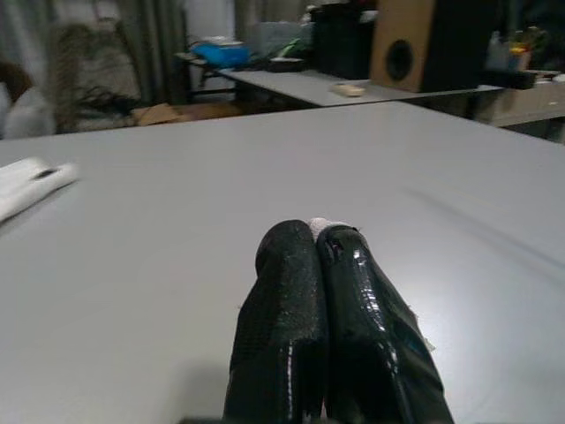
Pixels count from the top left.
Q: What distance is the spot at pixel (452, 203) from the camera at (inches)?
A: approximately 15.6 in
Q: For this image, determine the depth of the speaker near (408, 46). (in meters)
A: approximately 1.019 m
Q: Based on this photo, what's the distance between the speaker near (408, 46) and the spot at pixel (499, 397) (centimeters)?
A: approximately 103.0 cm
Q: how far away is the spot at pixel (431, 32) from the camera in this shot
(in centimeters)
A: approximately 93.9 cm
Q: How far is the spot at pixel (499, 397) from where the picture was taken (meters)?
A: approximately 0.191 m
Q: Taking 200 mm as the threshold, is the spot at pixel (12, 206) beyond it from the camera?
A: yes
